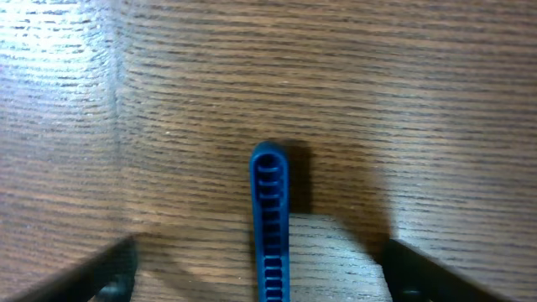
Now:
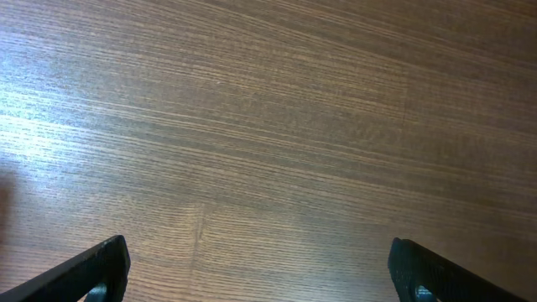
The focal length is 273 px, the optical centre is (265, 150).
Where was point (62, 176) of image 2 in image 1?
out of view
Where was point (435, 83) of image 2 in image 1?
out of view
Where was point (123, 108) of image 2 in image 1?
out of view
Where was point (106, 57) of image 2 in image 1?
out of view
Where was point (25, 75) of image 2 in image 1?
out of view
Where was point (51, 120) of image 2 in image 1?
out of view
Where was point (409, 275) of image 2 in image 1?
on the gripper
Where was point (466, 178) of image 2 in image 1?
out of view
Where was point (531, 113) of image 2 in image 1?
out of view
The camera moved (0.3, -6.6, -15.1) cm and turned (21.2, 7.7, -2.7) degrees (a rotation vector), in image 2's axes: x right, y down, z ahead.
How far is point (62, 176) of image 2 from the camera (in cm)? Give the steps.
Same point in image 1: out of view, so can't triangulate
Depth by eye ~ 21.3 cm
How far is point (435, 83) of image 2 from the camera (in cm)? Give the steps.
Same point in image 1: out of view, so can't triangulate
Depth by eye ~ 25.6 cm
